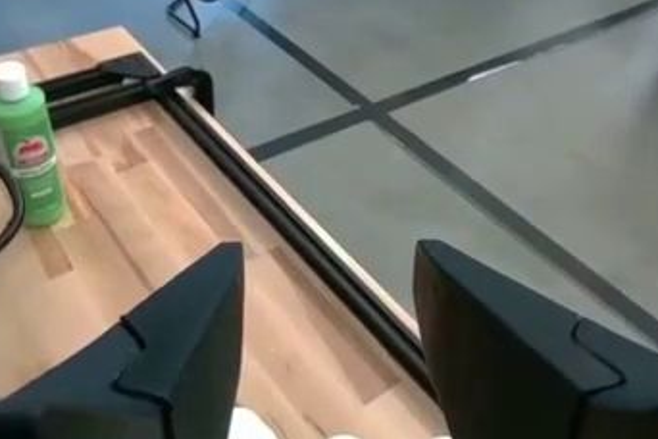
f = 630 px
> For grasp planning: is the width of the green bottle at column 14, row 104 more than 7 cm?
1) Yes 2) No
2) No
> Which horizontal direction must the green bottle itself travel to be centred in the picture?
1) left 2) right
2) right
